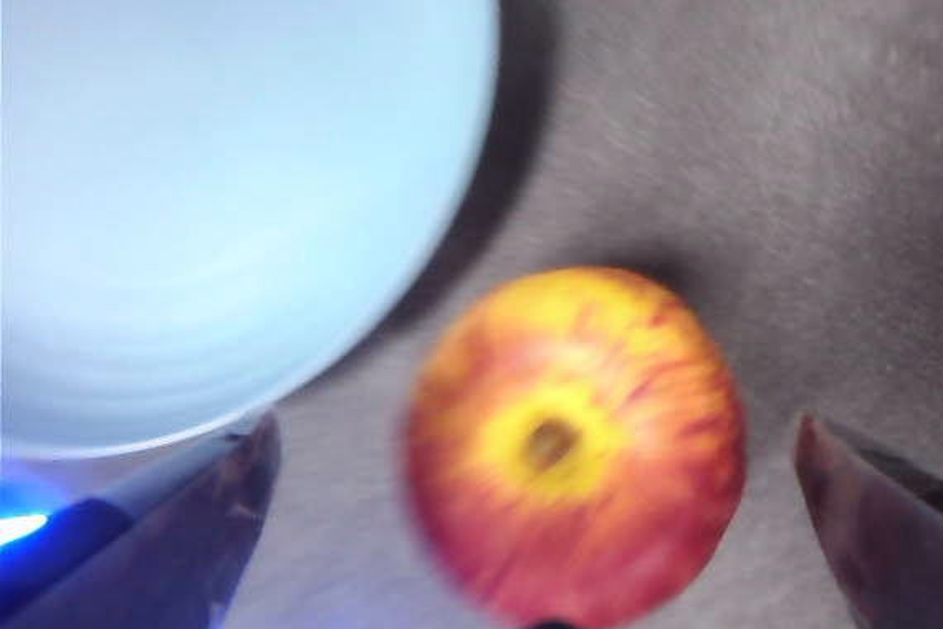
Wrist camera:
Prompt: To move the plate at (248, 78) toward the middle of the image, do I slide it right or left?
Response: right

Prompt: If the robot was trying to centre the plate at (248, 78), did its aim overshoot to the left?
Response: no

